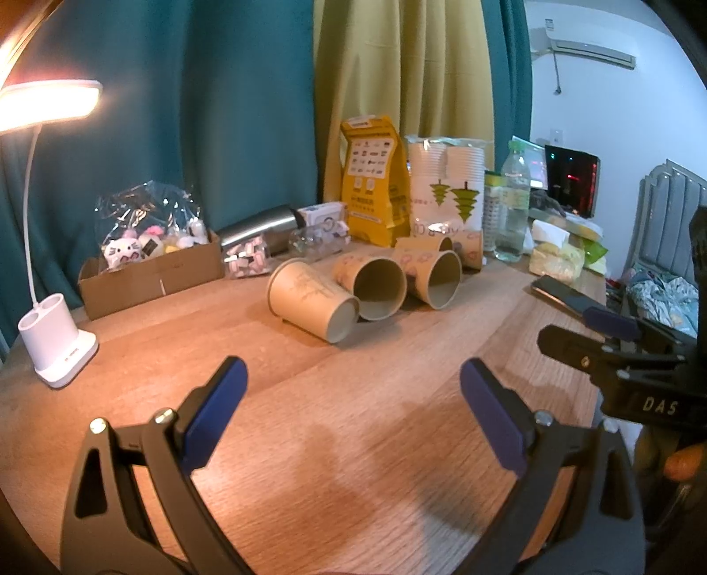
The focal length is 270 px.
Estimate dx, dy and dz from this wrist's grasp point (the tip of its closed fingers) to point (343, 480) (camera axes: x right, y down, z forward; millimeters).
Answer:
(-5, 91, 15)

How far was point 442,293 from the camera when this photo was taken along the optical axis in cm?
35.6

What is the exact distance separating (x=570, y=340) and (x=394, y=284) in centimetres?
22.9

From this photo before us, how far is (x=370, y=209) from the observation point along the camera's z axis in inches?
21.04

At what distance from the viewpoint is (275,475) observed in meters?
0.144

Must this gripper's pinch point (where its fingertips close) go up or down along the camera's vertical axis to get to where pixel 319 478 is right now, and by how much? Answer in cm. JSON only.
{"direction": "down", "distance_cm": 9.0}

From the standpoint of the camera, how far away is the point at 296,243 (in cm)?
45.8

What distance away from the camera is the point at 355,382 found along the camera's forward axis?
0.752ft

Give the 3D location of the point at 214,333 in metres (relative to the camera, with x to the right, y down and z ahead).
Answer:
(-0.159, 0.053, 0.284)

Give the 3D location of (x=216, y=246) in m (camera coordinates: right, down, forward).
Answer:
(-0.217, -0.066, 0.395)

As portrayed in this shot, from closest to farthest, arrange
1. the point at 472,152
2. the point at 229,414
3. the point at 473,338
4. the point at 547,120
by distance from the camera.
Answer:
the point at 229,414, the point at 473,338, the point at 472,152, the point at 547,120

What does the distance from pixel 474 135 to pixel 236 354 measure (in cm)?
92.4

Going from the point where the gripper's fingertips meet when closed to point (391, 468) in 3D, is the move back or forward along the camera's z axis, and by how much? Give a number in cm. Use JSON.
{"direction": "forward", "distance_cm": 2.3}

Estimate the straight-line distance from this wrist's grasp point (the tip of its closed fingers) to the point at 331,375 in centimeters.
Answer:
11.6

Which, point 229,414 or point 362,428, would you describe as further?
point 362,428

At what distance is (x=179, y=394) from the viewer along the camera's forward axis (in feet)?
0.648

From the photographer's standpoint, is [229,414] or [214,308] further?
[214,308]

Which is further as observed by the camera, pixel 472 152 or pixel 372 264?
pixel 472 152

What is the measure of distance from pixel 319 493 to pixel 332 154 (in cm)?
57.7

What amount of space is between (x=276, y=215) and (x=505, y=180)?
440mm

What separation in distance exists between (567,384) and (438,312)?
18.4 cm

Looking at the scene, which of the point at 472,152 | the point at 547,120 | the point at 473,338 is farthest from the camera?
the point at 547,120

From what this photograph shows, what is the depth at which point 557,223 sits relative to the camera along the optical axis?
456 millimetres

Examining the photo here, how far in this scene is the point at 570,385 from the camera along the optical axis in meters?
0.195

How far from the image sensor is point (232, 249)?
0.403 meters

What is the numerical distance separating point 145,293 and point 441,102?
2.846 ft

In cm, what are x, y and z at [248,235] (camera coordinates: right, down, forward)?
(-18.1, -9.1, 44.7)
